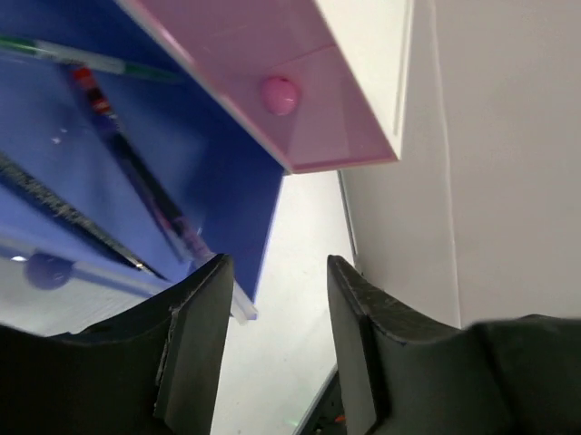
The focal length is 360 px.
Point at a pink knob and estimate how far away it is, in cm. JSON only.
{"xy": [279, 92], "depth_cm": 18.0}
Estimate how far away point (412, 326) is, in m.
0.072
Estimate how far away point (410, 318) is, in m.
0.079
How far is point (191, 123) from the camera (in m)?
0.281
